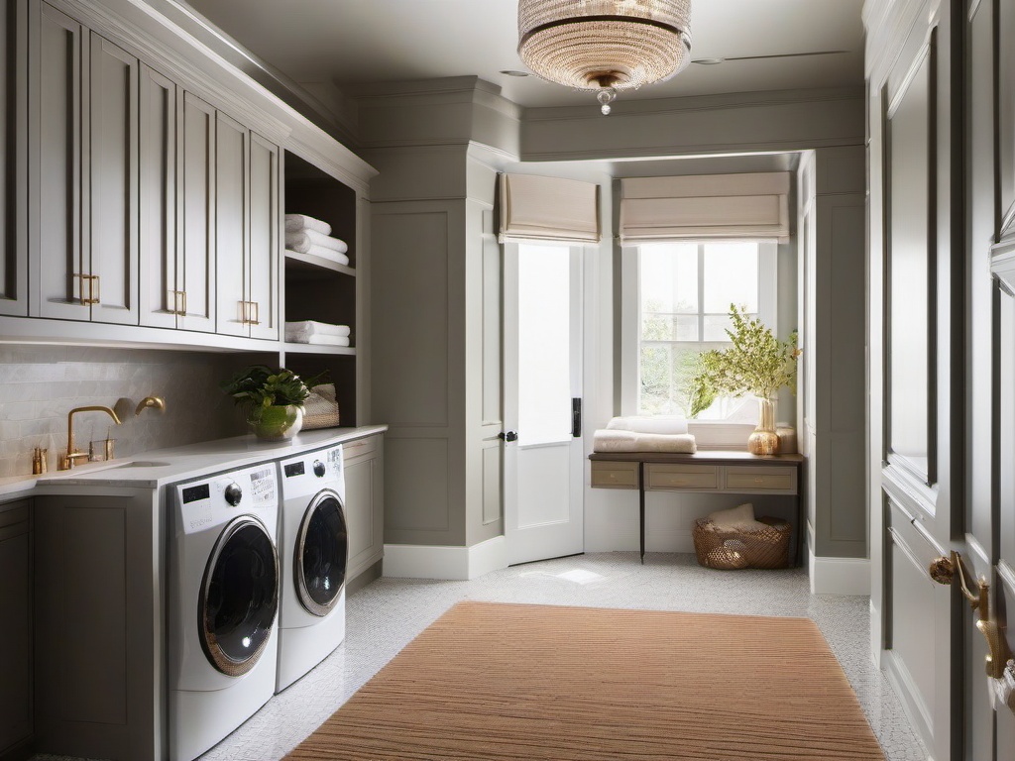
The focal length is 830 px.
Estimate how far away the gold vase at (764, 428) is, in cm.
499.6
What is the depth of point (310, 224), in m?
3.87
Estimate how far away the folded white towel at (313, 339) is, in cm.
402.3
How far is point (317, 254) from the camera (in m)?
4.17
